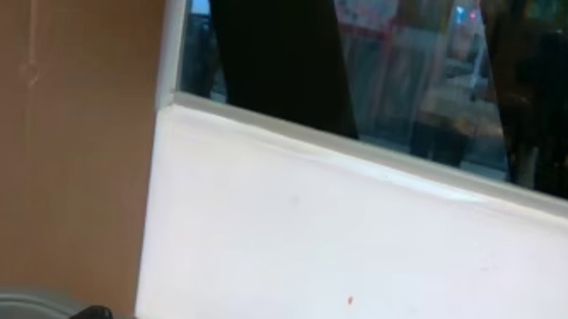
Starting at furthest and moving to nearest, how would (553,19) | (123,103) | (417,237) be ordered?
(123,103) > (417,237) > (553,19)

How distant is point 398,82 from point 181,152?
342mm

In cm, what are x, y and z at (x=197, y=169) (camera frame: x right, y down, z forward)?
(-12.7, 1.5, 84.6)

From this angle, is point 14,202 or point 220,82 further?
point 220,82

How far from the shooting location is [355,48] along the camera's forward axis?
0.746 m

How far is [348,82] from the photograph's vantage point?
0.758 meters

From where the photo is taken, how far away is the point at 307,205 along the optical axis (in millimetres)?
772

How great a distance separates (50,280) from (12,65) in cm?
28.7

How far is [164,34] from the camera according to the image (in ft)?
2.678

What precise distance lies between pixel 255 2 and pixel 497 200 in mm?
434

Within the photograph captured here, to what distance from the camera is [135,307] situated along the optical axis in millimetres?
936

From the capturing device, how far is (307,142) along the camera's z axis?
772mm

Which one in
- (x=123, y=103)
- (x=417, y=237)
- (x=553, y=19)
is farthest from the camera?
(x=123, y=103)

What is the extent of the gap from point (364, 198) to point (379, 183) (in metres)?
0.030

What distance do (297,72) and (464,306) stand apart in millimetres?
388

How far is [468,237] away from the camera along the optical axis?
67.9 cm

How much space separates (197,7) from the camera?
2.766 feet

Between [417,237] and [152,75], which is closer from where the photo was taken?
[417,237]

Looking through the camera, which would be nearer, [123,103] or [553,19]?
[553,19]

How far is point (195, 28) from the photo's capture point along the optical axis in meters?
0.850

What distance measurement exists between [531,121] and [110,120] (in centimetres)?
54.7

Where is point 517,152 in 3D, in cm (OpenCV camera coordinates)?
(29.6, -0.8, 67.5)

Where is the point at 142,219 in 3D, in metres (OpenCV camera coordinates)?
(-0.215, 0.092, 0.885)
